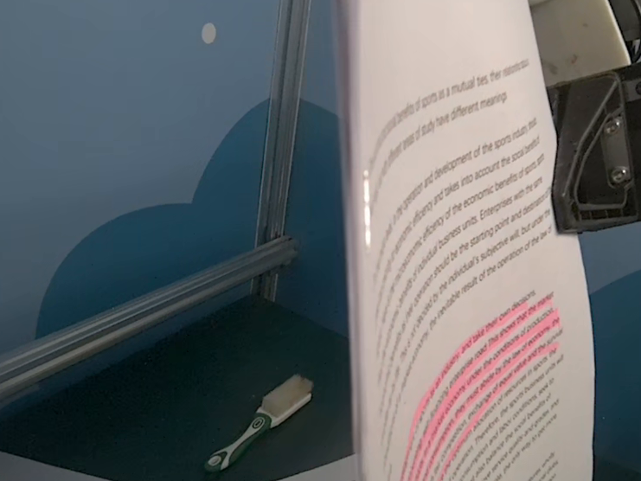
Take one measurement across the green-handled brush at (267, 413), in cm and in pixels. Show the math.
True span ~ 16.8 cm
Opposite edges: (205, 464), (309, 380)
Span in the image = sqrt((309 - 205)**2 + (464 - 380)**2) = 134 px
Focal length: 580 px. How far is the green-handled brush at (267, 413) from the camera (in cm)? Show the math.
Depth = focal length * true span / span in the image = 580 * 16.8 / 134 = 72.7 cm
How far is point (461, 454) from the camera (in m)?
0.18
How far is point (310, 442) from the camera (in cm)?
71.4
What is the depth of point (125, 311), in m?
0.72
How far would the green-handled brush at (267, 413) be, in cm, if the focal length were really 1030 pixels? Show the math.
Depth = focal length * true span / span in the image = 1030 * 16.8 / 134 = 129.1 cm
